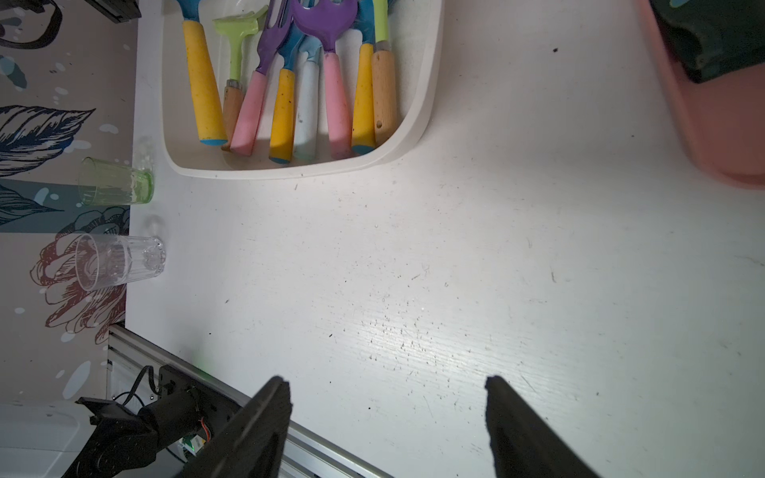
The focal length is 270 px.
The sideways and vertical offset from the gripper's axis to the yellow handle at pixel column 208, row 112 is 17 centimeters left and 7 centimeters up.
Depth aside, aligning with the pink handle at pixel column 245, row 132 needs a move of 18 centimeters left and 4 centimeters up.
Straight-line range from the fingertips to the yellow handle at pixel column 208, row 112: 29 centimeters.
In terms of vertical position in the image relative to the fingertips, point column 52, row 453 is further down.
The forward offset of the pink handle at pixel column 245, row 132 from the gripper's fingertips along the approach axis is 31 centimeters.
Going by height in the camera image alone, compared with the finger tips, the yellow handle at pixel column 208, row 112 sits higher.
